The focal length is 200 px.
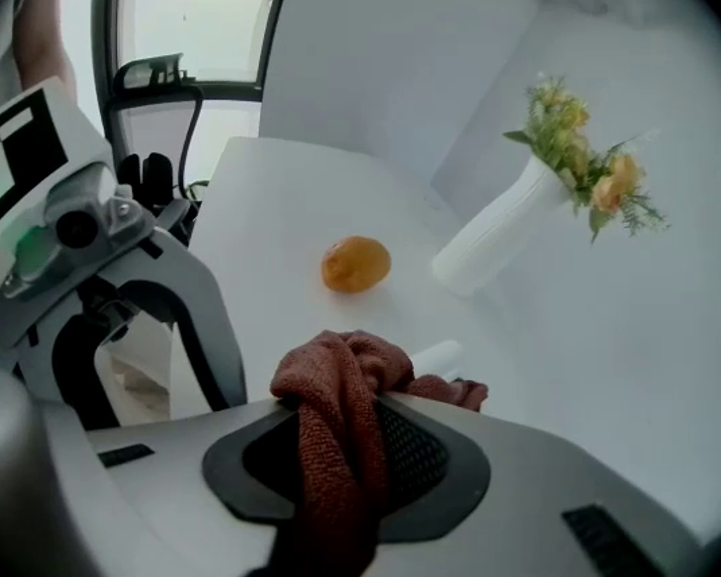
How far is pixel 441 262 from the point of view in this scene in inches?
13.70

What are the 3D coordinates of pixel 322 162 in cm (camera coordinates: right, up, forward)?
(-8.8, 30.5, 44.1)

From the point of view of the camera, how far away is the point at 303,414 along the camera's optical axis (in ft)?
0.259

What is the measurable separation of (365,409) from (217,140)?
143.3 cm

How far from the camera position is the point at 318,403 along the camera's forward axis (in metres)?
0.082

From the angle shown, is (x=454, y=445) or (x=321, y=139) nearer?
(x=454, y=445)

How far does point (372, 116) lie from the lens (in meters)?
0.809

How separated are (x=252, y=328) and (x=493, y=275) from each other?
364 millimetres

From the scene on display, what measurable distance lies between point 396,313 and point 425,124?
1.119 metres

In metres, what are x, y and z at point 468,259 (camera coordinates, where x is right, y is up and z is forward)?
(0.172, 0.046, 0.304)

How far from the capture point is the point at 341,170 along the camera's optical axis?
0.446 metres

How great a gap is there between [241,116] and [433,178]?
3.920ft

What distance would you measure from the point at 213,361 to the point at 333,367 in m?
0.061

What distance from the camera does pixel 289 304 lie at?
0.751 feet

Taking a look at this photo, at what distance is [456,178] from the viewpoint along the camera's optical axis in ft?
3.431

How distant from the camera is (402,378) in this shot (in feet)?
0.376

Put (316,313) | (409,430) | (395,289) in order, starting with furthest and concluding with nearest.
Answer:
(395,289), (316,313), (409,430)

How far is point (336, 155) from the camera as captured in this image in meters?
0.485

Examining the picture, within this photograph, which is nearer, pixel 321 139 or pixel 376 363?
pixel 376 363

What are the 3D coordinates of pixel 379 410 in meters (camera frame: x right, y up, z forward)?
(0.010, -0.062, 0.094)

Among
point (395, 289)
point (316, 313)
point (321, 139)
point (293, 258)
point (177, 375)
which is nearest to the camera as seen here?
point (177, 375)

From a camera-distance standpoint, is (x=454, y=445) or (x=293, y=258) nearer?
(x=454, y=445)

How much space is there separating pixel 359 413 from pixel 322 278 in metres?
0.172
